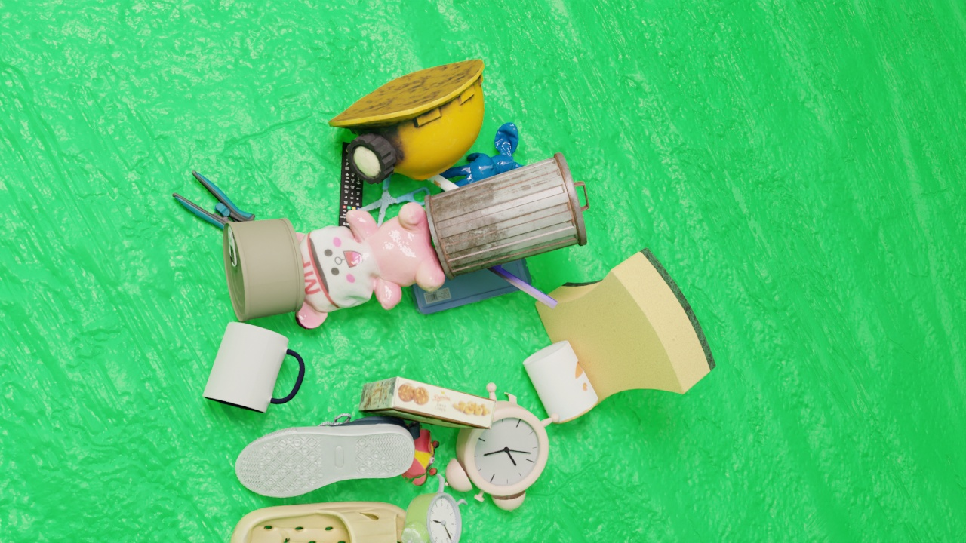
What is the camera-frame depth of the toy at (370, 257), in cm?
94.2
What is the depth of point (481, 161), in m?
1.073
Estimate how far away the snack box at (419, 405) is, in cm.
94.3
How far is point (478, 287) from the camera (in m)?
1.022
